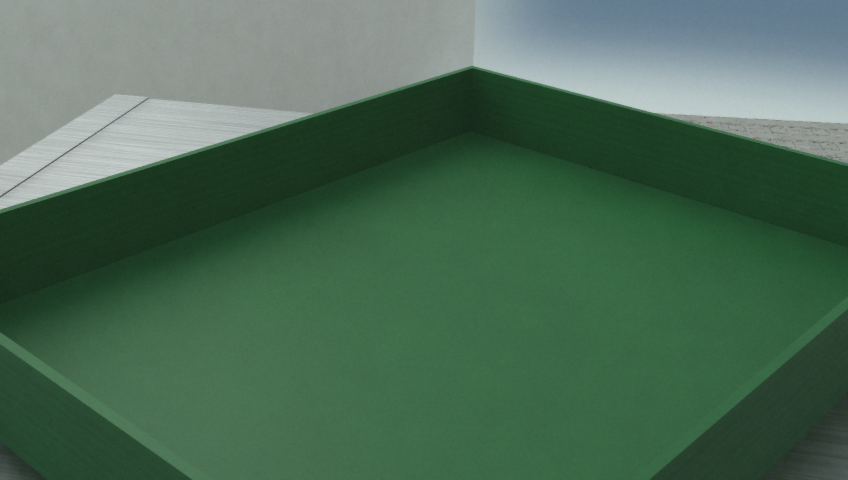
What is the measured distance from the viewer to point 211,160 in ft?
1.044

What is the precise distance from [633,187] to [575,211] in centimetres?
3.0

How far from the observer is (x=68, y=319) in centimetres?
27.3

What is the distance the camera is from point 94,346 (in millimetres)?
262

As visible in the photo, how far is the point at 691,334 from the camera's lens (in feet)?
0.892

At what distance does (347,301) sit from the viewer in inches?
11.20

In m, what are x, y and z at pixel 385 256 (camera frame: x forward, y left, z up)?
(0.309, 0.011, -0.005)

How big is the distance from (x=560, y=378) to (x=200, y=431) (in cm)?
8.3

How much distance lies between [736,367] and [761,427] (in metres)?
0.045

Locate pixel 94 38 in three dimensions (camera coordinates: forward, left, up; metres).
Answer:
(3.236, 0.993, 0.607)

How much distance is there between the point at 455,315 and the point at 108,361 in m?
0.087

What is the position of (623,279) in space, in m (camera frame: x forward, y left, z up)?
(0.299, -0.055, -0.011)

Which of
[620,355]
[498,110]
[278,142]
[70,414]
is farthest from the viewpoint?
[498,110]

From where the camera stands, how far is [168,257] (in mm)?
306

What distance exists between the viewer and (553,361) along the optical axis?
0.849 feet

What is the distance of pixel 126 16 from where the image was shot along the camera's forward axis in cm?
333.0

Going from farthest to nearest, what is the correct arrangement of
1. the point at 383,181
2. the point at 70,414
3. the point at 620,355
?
1. the point at 383,181
2. the point at 620,355
3. the point at 70,414

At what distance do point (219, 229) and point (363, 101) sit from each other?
7.0 cm

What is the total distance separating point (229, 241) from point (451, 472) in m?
0.125

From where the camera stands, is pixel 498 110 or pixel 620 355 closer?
pixel 620 355

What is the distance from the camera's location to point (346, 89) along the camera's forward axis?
14.847 feet

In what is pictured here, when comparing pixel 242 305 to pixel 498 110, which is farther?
pixel 498 110
